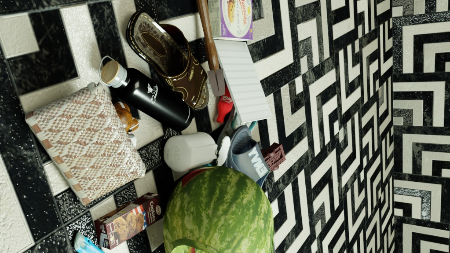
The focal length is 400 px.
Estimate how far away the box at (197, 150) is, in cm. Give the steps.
Opposite edges: (163, 155), (230, 145)
Actual size across the view ≈ 14.8 cm
Size in the image = √((230 − 163)² + (155 − 145)²) = 68 px
Distance from the camera = focal length × actual size / size in the image = 400 × 14.8 / 68 = 87.1 cm
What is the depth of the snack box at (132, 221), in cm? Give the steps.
Opposite edges: (97, 237), (160, 204)
Actual size across the view ≈ 13.5 cm
Size in the image = √((160 − 97)² + (237 − 204)²) = 71 px
Distance from the camera = focal length × actual size / size in the image = 400 × 13.5 / 71 = 76.1 cm
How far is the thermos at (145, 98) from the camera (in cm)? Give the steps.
Opposite edges: (100, 66), (189, 124)
Actual size across the view ≈ 20.0 cm
Size in the image = √((189 − 100)² + (124 − 66)²) = 106 px
Distance from the camera = focal length × actual size / size in the image = 400 × 20.0 / 106 = 75.5 cm
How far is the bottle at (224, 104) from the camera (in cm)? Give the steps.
Opposite edges: (226, 84), (220, 123)
Actual size across the view ≈ 9.9 cm
Size in the image = √((226 − 220)² + (123 − 84)²) = 39 px
Distance from the camera = focal length × actual size / size in the image = 400 × 9.9 / 39 = 101.5 cm
